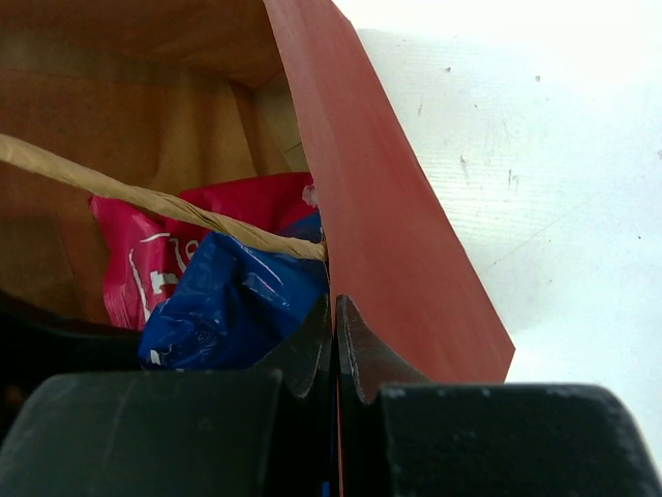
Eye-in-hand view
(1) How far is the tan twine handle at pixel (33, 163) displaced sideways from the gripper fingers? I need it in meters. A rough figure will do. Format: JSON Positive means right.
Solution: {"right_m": -0.12}
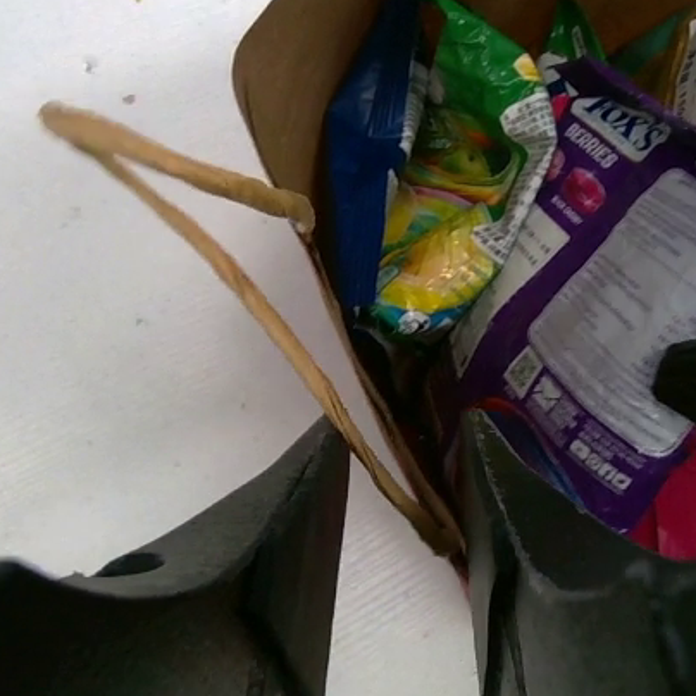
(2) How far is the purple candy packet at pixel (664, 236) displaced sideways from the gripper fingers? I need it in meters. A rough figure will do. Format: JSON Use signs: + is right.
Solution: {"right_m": 0.07}
